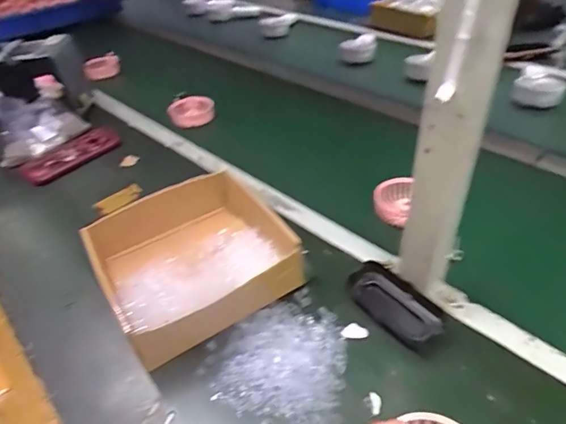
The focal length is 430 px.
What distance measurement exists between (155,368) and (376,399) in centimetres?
22.5

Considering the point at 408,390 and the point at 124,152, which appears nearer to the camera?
the point at 408,390

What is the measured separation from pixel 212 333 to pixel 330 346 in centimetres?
12.7

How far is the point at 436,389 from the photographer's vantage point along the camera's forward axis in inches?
16.14

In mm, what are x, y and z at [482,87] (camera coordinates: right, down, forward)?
(163, -102, 348)

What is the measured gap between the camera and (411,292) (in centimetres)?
47.9

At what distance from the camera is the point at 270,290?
473mm

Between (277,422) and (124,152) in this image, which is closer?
(277,422)

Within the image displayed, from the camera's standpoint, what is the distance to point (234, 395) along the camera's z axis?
1.354ft

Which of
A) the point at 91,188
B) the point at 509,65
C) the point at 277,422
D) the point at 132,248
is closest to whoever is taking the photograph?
the point at 277,422

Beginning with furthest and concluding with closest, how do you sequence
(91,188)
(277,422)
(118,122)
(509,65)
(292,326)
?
(509,65)
(118,122)
(91,188)
(292,326)
(277,422)

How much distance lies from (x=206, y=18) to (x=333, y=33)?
461 millimetres

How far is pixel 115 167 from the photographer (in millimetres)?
761

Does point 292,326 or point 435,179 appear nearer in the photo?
point 435,179

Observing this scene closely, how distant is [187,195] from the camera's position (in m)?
0.597

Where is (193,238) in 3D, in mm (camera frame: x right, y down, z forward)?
(-130, 38, 620)

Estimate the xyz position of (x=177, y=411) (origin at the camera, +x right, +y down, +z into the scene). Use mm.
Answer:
(-102, 191, 411)

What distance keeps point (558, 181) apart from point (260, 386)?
0.581m

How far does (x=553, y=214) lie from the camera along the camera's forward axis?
674 millimetres

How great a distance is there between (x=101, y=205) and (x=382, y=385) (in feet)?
1.593

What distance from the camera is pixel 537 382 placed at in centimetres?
38.2

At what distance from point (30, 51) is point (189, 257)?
60.7 cm

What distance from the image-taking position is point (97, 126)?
0.853 m
